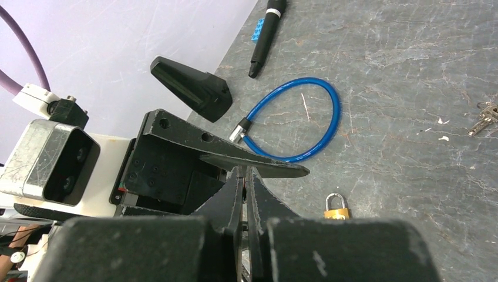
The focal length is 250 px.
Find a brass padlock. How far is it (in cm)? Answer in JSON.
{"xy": [341, 211], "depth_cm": 37.2}
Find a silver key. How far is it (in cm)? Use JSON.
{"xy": [488, 116], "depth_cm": 30.2}
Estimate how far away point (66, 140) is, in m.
0.14
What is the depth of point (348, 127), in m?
0.42
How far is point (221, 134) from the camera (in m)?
0.64
